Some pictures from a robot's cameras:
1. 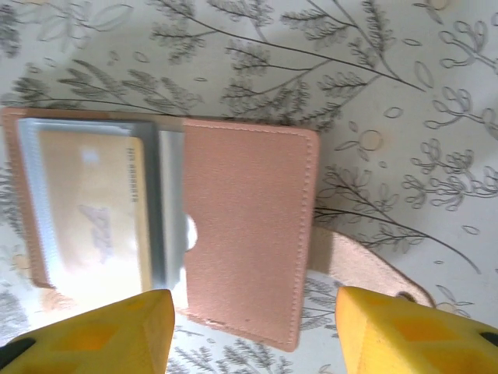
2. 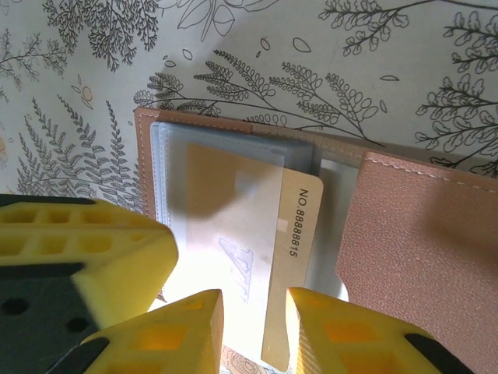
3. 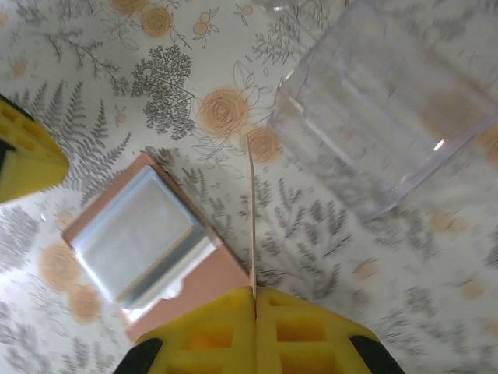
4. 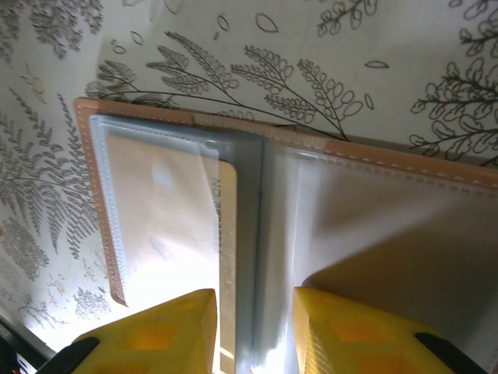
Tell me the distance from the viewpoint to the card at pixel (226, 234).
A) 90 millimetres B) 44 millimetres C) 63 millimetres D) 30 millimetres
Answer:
A)
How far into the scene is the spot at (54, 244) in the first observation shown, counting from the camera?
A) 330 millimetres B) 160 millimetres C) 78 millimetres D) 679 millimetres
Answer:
B)
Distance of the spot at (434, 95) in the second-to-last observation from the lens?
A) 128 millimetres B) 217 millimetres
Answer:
B)
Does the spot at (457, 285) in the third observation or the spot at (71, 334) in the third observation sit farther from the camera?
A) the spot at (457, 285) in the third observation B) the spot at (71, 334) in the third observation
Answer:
B)
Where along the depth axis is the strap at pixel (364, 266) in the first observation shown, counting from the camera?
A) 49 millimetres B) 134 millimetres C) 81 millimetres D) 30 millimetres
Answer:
B)
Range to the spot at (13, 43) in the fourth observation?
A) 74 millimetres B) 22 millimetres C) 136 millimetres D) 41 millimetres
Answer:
C)
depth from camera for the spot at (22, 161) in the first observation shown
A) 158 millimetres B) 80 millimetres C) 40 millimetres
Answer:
A)
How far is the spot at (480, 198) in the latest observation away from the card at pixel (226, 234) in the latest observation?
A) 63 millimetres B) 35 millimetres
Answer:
A)
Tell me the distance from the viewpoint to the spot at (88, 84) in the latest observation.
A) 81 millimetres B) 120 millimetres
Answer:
B)
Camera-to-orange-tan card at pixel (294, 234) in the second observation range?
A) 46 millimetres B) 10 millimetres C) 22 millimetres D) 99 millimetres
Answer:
D)
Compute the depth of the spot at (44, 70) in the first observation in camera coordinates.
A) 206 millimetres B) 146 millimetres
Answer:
B)
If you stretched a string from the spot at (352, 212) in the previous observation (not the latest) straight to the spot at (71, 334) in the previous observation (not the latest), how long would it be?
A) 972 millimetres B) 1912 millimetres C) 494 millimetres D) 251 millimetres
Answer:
D)
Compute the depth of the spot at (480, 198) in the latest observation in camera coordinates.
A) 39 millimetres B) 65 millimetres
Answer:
B)
